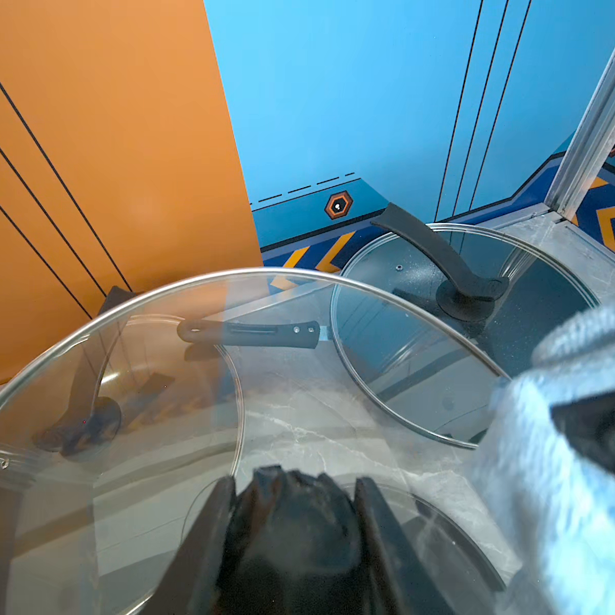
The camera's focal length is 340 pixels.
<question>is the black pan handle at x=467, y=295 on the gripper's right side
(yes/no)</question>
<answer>Yes</answer>
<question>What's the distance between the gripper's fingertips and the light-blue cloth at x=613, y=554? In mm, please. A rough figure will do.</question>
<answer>Measured at the fingertips, my distance to the light-blue cloth is 86 mm.</answer>
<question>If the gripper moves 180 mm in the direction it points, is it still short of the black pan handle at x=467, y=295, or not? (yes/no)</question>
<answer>Yes</answer>
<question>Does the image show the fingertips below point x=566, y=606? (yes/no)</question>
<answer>No.</answer>
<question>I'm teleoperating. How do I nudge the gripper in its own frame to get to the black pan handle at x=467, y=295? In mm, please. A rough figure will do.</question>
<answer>The fingertips will meet the black pan handle at x=467, y=295 after a gripper-frame move of 183 mm right, 73 mm down and 270 mm forward.</answer>
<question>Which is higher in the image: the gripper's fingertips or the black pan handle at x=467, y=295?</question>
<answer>In the image, the black pan handle at x=467, y=295 appears higher than the gripper's fingertips.</answer>
